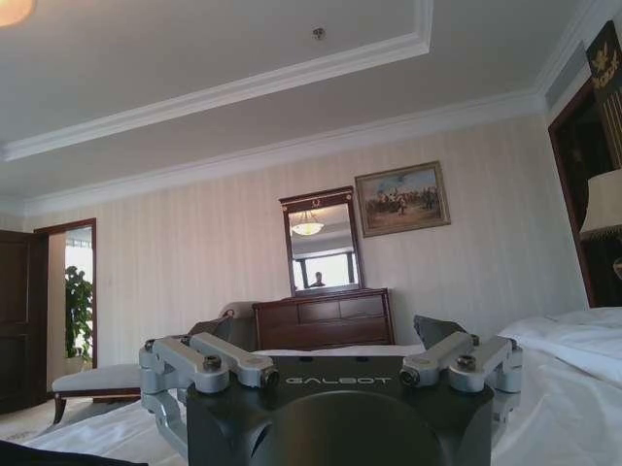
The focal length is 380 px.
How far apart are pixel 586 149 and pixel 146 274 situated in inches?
164.66

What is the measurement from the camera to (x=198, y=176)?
13.278ft

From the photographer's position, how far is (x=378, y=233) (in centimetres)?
346.8

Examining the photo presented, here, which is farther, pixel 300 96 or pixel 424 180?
pixel 424 180

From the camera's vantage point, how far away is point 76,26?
222.6cm

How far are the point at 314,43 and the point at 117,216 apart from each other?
2941mm

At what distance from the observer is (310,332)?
3039mm

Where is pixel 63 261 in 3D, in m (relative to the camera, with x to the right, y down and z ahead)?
(-3.011, 0.327, 4.676)

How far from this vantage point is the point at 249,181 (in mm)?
3888

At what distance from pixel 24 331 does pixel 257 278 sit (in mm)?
2732

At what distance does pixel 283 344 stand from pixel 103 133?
2.344 m

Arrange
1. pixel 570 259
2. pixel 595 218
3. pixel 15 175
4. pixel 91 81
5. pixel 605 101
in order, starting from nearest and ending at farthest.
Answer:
pixel 595 218 < pixel 605 101 < pixel 91 81 < pixel 570 259 < pixel 15 175

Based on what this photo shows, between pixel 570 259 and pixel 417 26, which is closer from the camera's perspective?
pixel 417 26

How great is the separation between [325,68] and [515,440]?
9.051ft

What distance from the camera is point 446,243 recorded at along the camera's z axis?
3306mm

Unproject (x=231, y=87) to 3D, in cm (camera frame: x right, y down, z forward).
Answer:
(-58.1, -114.7, 294.5)

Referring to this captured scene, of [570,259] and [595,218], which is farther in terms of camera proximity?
[570,259]

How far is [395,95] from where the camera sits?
10.366ft

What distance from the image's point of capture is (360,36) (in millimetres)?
2579

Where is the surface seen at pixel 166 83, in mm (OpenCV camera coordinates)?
(-1050, -1138, 2839)

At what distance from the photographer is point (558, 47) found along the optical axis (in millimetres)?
2721

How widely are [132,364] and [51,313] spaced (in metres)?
1.515

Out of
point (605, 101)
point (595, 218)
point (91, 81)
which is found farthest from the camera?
point (91, 81)
